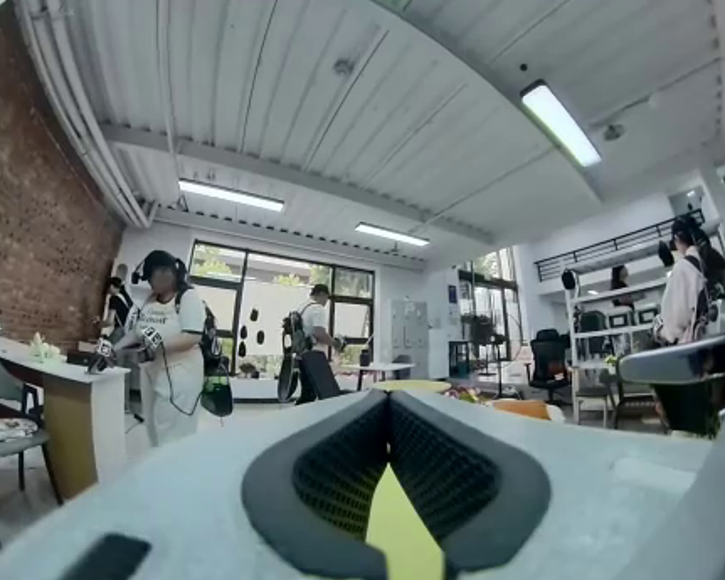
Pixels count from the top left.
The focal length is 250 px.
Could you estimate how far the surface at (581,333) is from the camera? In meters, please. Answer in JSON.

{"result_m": 2.360}

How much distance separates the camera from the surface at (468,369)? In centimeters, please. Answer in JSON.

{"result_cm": 500.4}

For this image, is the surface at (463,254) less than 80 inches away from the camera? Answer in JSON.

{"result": false}

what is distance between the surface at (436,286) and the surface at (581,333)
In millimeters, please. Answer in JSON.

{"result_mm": 3133}

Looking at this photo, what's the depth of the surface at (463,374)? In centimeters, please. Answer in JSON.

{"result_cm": 500.8}

